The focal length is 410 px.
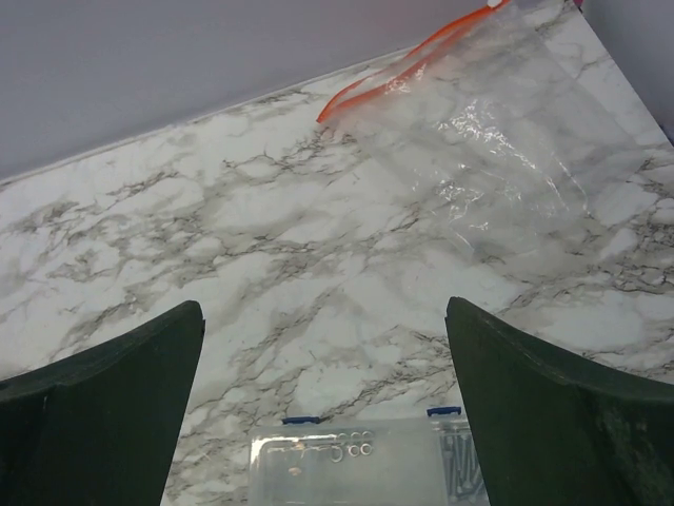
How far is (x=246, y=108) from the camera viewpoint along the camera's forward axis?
1.764ft

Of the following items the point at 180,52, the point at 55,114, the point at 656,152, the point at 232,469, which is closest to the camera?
the point at 232,469

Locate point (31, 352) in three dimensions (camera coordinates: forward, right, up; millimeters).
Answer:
(463, -350, -110)

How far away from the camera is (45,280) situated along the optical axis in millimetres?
497

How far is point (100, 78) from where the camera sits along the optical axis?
0.481m

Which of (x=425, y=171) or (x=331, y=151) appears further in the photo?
(x=331, y=151)

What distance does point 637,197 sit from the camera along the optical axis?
0.390 m

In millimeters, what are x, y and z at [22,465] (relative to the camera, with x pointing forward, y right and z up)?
(65, -50, -33)

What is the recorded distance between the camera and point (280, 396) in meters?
0.389

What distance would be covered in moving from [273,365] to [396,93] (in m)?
0.343

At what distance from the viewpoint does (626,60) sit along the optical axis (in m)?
0.459

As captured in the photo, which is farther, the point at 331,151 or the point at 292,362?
the point at 331,151

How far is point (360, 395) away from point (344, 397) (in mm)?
15

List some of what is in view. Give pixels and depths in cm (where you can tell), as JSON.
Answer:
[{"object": "rigid clear plastic box", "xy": [358, 464]}, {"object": "zip-top bag", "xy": [484, 138], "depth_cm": 44.8}]

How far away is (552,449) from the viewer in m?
0.075

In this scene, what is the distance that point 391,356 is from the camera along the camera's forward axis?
0.382m

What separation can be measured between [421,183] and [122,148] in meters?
0.405

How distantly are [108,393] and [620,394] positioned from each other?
0.318 feet
